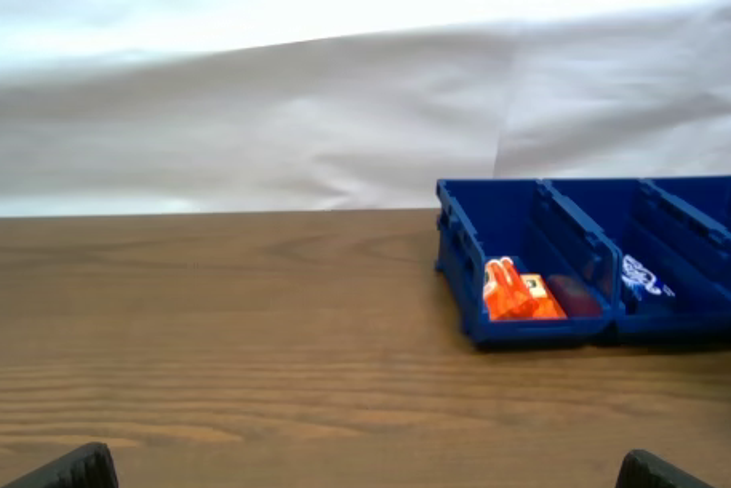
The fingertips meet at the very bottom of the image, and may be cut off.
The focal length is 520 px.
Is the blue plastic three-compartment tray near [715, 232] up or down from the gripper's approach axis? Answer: down
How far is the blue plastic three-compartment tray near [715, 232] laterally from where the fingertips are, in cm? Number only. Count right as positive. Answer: +25.1
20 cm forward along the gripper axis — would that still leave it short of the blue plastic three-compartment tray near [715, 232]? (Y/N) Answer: Y.
